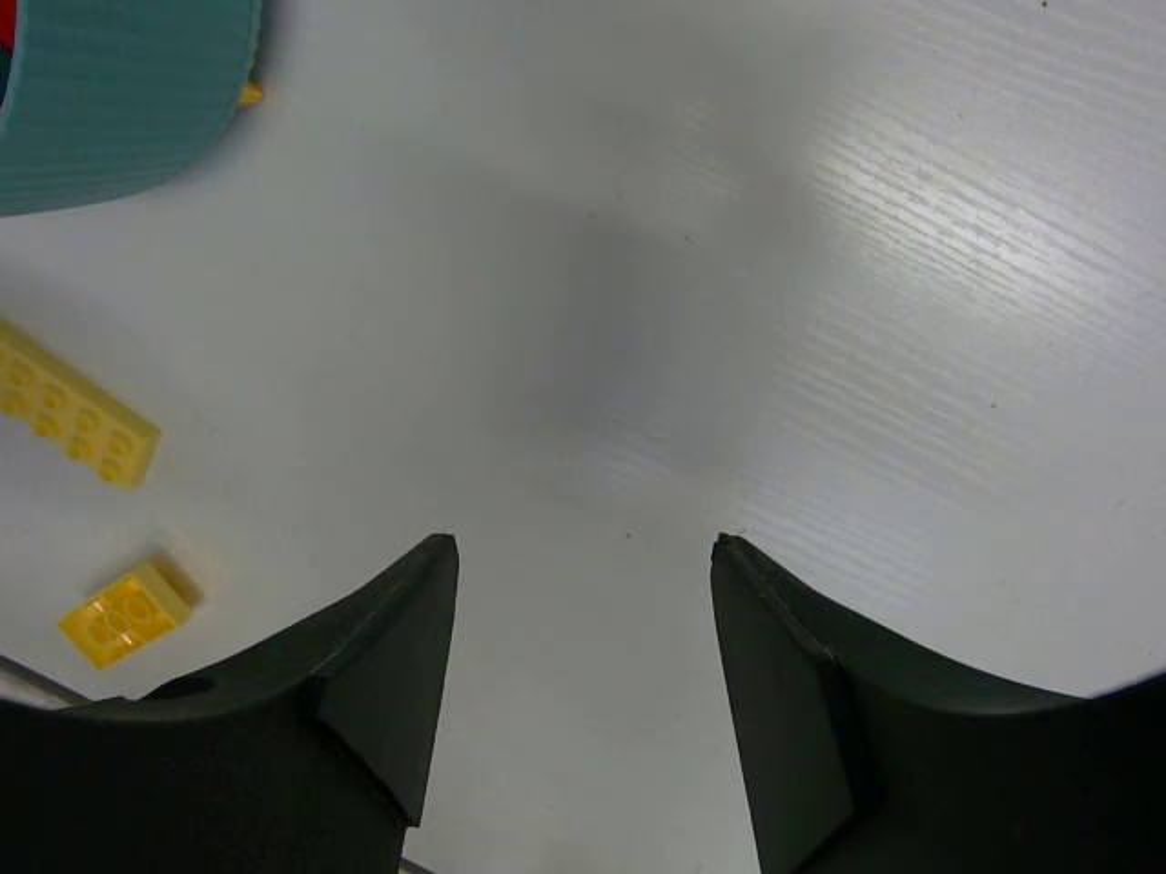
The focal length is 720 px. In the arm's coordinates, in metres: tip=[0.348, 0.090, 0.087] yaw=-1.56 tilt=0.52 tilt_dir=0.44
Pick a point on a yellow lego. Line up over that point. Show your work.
Yellow lego: pixel (99, 432)
Spot straight below the gripper: (656, 398)
Error right in the picture ≈ -0.227 m
Error up in the picture ≈ -0.026 m
Picture right, in the arm's axes = (cos(yaw), sin(yaw)) = (cos(-1.56), sin(-1.56)) = (0.011, -1.000)
Picture up, in the arm's axes = (-sin(yaw), cos(yaw)) = (1.000, 0.011)
Move = error right × picture right + error up × picture up = -0.227 × (0.011, -1.000) + (-0.026) × (1.000, 0.011) = (-0.028, 0.227) m
New position = tip + move = (0.348, 0.090) + (-0.028, 0.227) = (0.320, 0.317) m
Distance to move = √((-0.028)² + 0.227²) = 0.229 m
Lined up before moving (within 0.02 m)? 0.229 ≥ 0.02, so no
